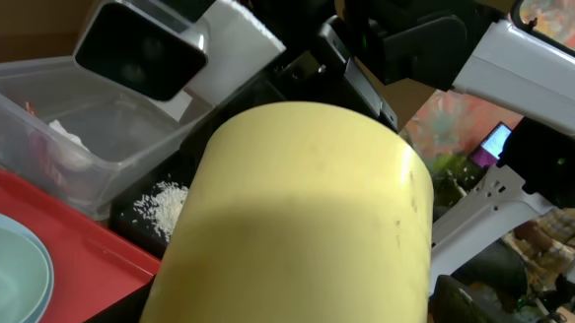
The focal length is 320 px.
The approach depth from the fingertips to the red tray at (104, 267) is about 0.215 m.
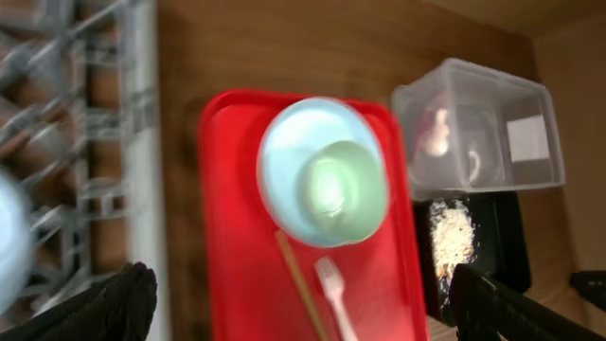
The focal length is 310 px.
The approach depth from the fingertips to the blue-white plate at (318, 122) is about 0.318 m.
